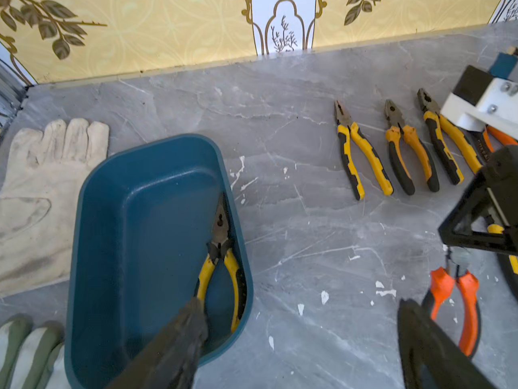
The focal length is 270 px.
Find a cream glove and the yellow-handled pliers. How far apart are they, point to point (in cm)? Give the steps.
Cream glove: at (21, 251), depth: about 33.5 cm
Yellow-handled pliers: at (220, 248), depth: about 32.0 cm
Difference in the image plane: about 25.2 cm
Depth difference = 33.5 - 32.0 = 1.5 cm
Distance = sqrt(difference in the image plane^2 + depth difference^2) = sqrt(25.2^2 + 1.5^2) = 25.2 cm
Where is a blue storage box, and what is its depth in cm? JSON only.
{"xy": [150, 194], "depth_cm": 37.0}
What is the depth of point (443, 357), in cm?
6.9
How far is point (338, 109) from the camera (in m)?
0.45
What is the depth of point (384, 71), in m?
0.52
